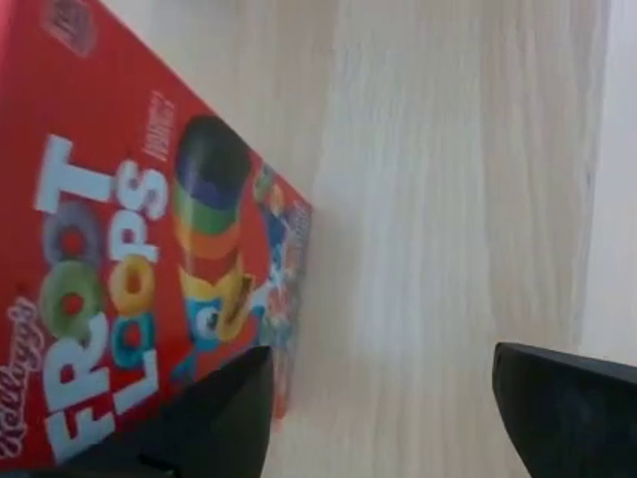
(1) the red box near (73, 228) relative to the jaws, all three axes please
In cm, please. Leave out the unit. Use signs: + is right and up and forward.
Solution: -4.5, 4.0, -3.3
